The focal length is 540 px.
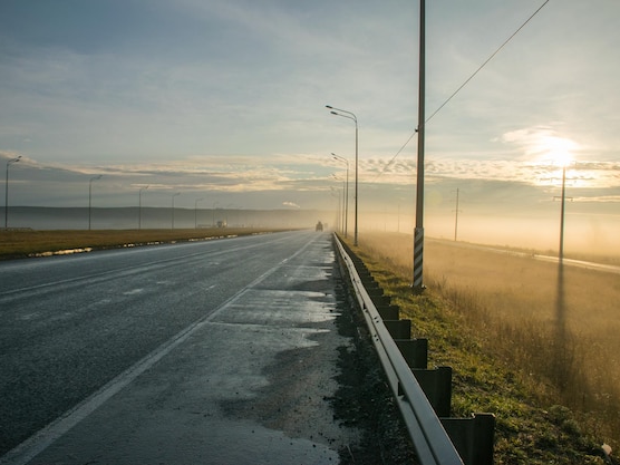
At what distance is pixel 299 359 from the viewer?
694cm

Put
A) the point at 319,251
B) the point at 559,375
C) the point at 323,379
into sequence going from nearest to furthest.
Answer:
the point at 323,379
the point at 559,375
the point at 319,251

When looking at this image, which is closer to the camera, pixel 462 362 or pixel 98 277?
pixel 462 362

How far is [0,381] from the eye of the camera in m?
5.56

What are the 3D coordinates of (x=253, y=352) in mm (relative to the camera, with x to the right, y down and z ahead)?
(-763, 1633, 7254)

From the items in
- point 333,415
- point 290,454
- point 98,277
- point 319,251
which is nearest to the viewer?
point 290,454

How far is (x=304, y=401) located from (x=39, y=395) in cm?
256

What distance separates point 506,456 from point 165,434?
2594 millimetres

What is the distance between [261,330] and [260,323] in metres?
0.60

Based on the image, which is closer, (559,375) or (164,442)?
(164,442)

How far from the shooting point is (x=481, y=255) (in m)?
49.6

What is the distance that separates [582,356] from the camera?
31.2 feet

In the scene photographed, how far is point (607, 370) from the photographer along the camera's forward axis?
870cm

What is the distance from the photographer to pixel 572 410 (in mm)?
5746

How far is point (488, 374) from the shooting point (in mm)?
6515

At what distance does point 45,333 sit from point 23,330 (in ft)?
1.56

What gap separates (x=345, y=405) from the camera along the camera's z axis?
200 inches

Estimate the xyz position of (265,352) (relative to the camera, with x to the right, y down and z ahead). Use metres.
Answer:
(-0.60, 1.64, 7.28)

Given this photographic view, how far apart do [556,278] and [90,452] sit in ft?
98.9

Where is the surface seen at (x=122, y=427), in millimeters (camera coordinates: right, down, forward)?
(-1533, 1593, 4367)

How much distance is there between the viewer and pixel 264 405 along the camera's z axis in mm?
5054

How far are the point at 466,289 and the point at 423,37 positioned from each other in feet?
33.1

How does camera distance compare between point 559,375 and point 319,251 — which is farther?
point 319,251
